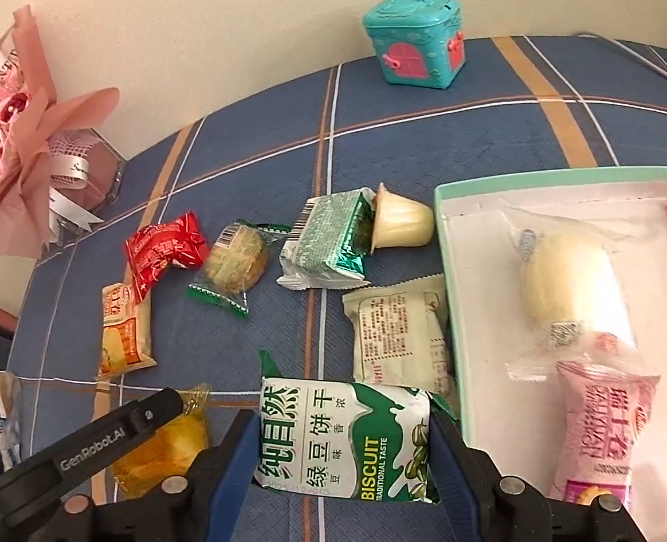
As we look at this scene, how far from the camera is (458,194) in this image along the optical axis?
0.689ft

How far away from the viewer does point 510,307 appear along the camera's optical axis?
0.606ft

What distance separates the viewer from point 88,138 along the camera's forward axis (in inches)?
14.09

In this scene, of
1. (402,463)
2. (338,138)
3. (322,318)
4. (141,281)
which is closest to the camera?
(402,463)

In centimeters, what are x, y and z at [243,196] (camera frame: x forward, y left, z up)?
(31.6, 8.3, 7.1)

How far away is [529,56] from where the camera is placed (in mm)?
290

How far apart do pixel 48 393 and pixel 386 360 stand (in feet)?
1.406

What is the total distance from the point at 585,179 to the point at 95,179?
1.875ft

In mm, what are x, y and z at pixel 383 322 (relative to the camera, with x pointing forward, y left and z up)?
(193, -28, -28)

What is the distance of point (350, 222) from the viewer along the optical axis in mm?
215

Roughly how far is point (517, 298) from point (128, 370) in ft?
0.983

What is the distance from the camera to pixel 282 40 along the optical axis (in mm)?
366

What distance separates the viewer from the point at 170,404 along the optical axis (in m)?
0.183

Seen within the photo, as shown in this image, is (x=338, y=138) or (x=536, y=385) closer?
(x=536, y=385)

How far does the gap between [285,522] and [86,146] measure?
1.481 feet

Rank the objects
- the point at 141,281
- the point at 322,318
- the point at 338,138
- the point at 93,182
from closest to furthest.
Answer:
the point at 322,318 → the point at 141,281 → the point at 338,138 → the point at 93,182

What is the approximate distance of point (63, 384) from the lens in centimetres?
31.2

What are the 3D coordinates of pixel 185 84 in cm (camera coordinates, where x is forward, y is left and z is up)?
(40.9, 20.1, 26.6)

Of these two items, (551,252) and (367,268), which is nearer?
(551,252)

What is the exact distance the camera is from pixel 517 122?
0.246 m

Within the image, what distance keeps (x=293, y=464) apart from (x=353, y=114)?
0.307 metres

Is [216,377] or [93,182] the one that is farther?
[93,182]

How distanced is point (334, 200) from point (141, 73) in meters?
0.385
